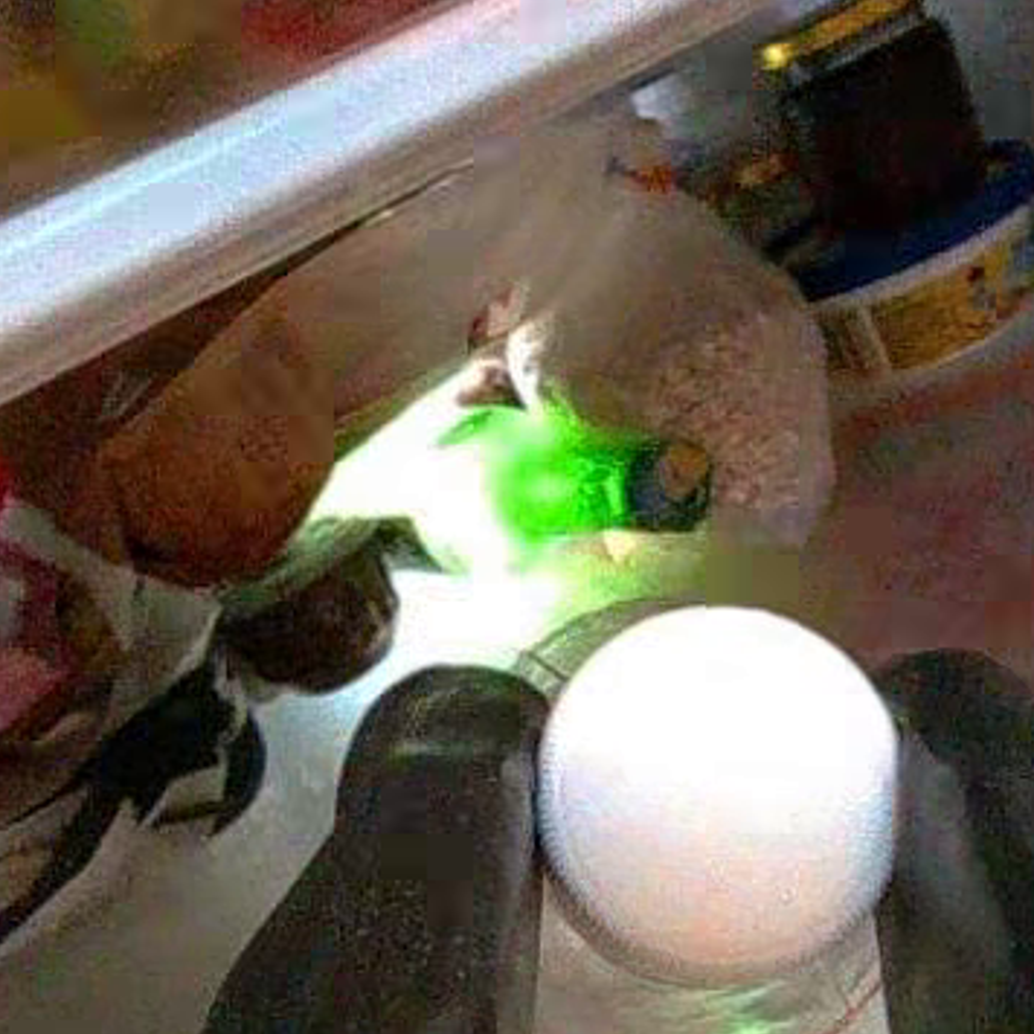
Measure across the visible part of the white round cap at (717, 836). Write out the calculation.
Real span ≈ 2.8 cm
Edge pixels: (717, 608), (717, 980)
Span in the image = 980 - 608 = 372 px
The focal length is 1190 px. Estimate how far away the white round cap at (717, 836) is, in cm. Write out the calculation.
Depth = focal length · real span / span in the image = 1190 · 2.8 / 372 = 9.0 cm
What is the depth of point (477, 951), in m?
0.066
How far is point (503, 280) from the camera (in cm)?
41.2
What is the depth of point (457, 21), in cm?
10.8
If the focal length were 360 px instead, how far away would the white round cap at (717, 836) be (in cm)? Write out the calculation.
Depth = focal length · real span / span in the image = 360 · 2.8 / 372 = 2.7 cm
